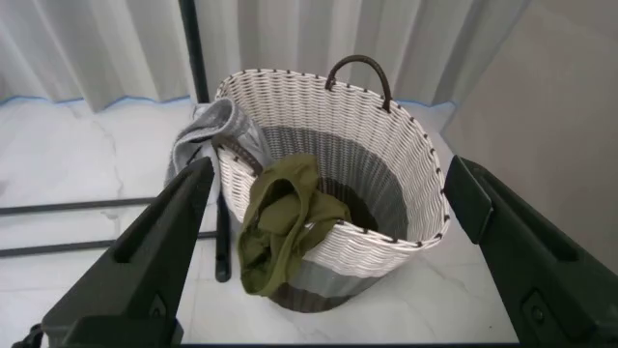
- lens-to-point (194, 44) distance: 0.570 metres
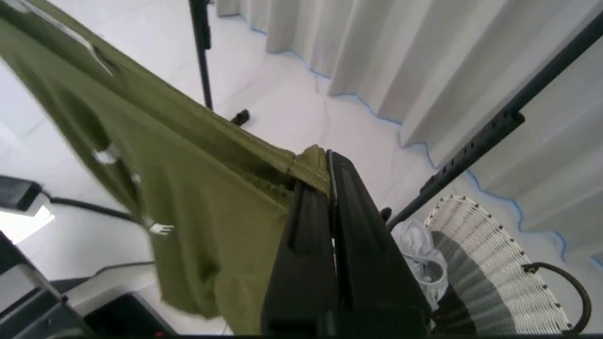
- lens-to-point (541, 250) distance: 1.234 metres
